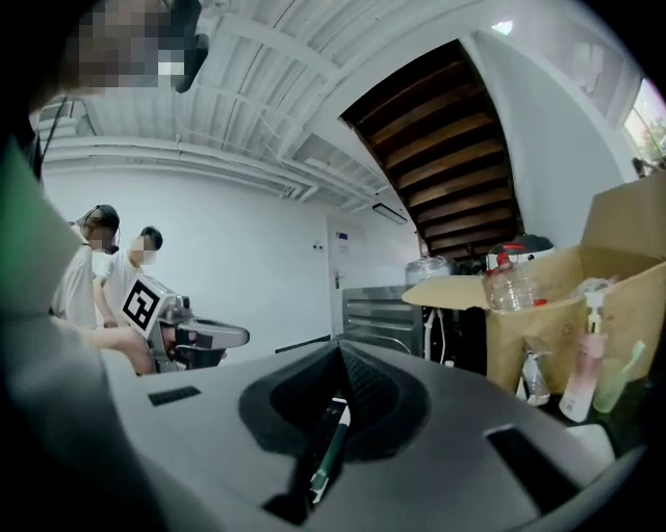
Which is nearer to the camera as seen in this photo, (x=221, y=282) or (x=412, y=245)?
(x=221, y=282)

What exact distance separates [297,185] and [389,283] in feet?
9.696

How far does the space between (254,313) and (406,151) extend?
8.231 ft

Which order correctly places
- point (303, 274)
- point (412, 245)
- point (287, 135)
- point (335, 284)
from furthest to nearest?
point (412, 245)
point (335, 284)
point (303, 274)
point (287, 135)

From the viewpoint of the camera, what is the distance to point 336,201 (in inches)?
114.54

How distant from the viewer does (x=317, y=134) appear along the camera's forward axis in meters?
1.309

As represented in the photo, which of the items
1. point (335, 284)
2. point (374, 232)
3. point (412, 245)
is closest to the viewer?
point (335, 284)

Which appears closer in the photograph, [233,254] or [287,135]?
[287,135]

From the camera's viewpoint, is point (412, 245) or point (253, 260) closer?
point (253, 260)

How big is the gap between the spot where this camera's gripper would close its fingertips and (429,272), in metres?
1.595

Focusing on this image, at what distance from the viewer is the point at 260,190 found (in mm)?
1961

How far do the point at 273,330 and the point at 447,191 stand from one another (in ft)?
8.813

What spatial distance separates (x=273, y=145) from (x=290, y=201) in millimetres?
846

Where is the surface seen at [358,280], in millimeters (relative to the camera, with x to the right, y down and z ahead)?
(396, 333, 3023)

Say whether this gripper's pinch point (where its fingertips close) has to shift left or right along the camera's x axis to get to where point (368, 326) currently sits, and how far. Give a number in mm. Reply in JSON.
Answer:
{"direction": "right", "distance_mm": 175}

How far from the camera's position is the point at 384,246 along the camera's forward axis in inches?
148.92

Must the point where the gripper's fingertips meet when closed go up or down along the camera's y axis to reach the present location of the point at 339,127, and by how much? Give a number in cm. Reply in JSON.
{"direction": "up", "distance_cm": 138.0}

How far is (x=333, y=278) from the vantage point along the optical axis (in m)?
2.621

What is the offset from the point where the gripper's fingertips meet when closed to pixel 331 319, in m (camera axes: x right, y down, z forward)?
(-0.105, 0.874, 2.363)

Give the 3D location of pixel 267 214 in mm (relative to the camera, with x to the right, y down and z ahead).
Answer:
(-973, -673, 2004)

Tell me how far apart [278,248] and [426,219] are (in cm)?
202.9

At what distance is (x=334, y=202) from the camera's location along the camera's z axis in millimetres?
2884

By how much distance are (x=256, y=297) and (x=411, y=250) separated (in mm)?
4593

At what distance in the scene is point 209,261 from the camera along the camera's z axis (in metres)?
1.479

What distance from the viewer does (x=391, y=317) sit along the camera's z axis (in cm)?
71.6

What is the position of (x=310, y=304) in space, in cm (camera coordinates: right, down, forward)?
(-41.2, 62.7, 226.4)

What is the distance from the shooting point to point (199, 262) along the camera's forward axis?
4.593ft
